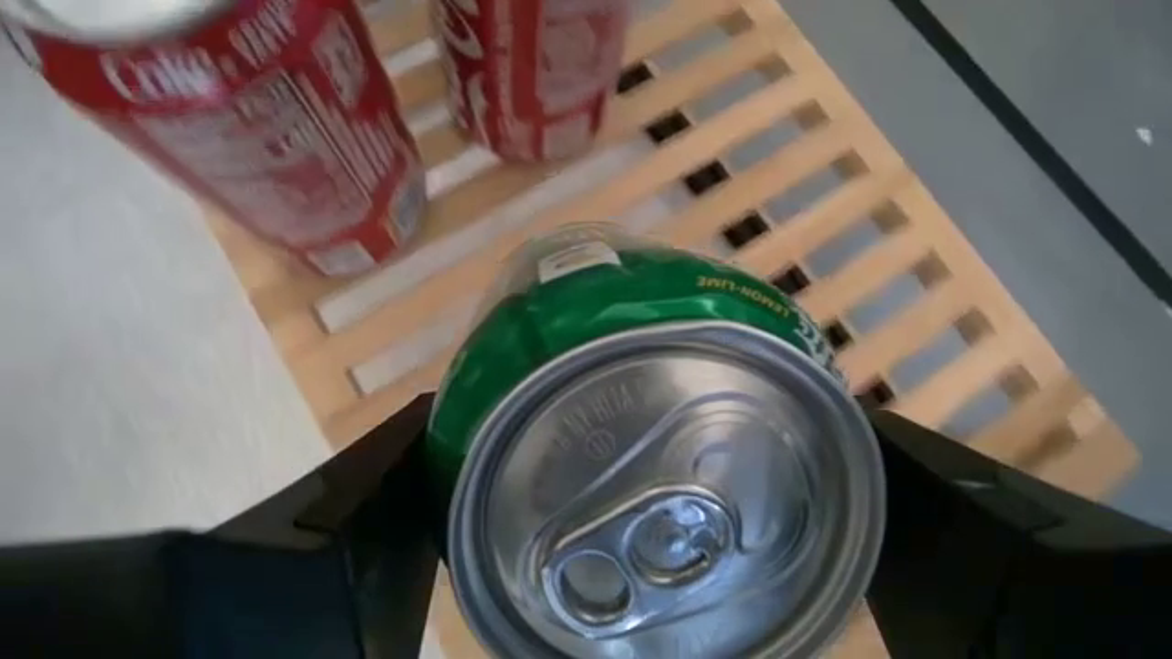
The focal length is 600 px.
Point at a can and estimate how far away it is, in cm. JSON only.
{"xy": [531, 54], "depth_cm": 17.3}
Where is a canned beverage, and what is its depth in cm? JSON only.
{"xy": [652, 449], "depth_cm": 7.8}
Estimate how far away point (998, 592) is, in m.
0.065
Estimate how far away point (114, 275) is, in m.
0.374
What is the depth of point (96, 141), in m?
0.397
